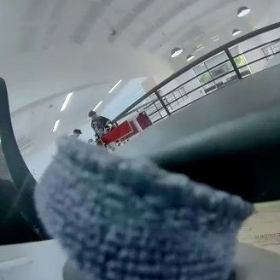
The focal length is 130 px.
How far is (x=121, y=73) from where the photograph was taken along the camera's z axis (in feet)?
12.50

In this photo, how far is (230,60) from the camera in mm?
1689

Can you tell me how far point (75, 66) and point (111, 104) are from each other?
5.121 feet

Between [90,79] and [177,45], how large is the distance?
9.985 ft

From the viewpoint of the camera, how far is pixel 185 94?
239.1 centimetres

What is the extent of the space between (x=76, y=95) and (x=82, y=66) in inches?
30.41

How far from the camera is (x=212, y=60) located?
1.98 metres

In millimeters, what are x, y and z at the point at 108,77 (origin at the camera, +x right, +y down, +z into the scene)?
(-886, -1761, 3558)

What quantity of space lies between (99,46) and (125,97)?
1.72 meters

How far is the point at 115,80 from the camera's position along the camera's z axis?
371.5 cm

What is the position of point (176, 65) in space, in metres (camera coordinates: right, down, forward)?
(1.295, -2.840, 4.512)

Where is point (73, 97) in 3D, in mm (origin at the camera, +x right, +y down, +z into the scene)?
(-1769, -1174, 3258)

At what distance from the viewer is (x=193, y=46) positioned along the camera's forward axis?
3.78 m

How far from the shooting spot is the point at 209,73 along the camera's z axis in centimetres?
207.1

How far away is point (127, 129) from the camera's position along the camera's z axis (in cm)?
235.7

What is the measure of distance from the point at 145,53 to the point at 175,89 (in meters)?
2.58

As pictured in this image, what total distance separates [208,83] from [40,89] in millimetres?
3215

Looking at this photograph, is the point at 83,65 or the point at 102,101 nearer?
the point at 83,65

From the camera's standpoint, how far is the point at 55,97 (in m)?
2.54
